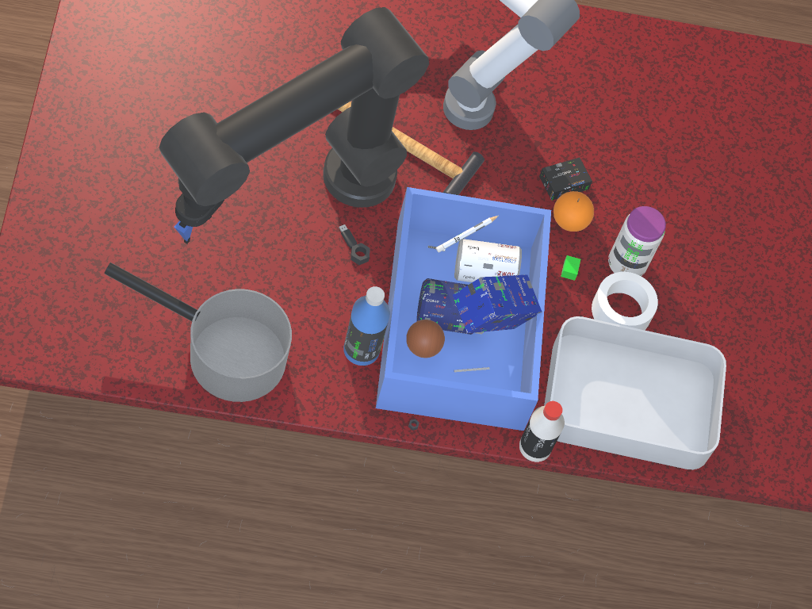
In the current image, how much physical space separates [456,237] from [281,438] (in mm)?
750

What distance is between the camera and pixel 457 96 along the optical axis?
131.68 inches

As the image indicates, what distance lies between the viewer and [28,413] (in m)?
3.65

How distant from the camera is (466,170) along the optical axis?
3.33 meters

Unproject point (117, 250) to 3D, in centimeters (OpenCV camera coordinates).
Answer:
(-50.8, -9.6, 317.8)

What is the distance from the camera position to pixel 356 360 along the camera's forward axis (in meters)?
3.12

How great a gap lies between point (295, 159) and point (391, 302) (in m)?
0.38

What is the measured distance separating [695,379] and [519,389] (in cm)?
32.3

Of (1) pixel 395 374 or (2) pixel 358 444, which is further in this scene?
(2) pixel 358 444

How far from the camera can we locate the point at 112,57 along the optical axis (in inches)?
132.80

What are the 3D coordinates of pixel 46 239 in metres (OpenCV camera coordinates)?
(-0.632, -0.114, 3.168)

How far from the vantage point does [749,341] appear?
3267mm

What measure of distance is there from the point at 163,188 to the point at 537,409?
79.7 cm

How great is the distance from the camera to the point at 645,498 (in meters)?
3.75

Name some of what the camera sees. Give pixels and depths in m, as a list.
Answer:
- plug (347,236): 3.246 m
- jar (637,241): 3.180 m

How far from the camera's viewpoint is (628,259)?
127.28 inches

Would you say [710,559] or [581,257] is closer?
[581,257]
